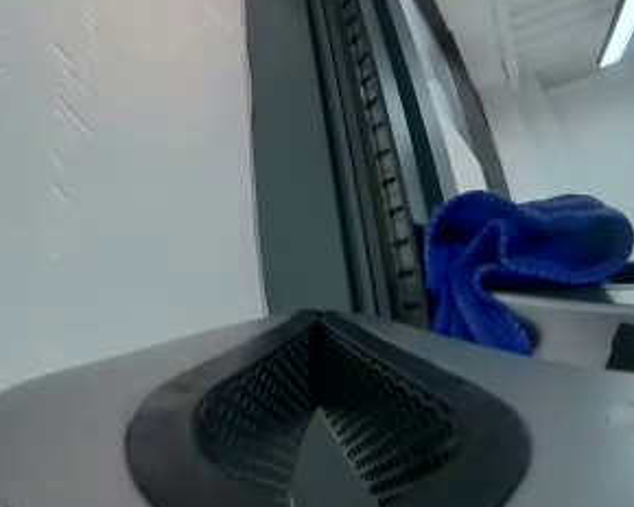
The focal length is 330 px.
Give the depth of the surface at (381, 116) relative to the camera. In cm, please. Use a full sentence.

Relative to the camera, the surface at (381, 116) sits at a depth of 15.6 cm.

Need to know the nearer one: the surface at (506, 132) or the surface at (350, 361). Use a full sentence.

Looking at the surface at (506, 132) and the surface at (350, 361), what sits nearer the lens is the surface at (350, 361).

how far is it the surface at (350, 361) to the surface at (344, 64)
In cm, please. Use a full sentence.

distance from the surface at (350, 361) to the surface at (344, 64) is roughly 15.1 cm

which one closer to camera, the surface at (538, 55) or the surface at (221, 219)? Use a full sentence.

In the depth comparison of the surface at (538, 55) and the surface at (221, 219), the closer one is the surface at (221, 219).

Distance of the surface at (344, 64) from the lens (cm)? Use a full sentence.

The image puts the surface at (344, 64) at a depth of 16.2 cm.

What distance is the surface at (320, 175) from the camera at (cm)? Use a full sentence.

From the viewpoint of this photo, the surface at (320, 175) is 16.8 cm away.

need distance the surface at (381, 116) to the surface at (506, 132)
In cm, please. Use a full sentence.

Measured in 3D, the distance from the surface at (381, 116) to the surface at (506, 132) is 270.7 cm.

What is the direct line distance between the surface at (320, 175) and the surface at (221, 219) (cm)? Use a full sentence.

The surface at (320, 175) and the surface at (221, 219) sit about 5.6 cm from each other.

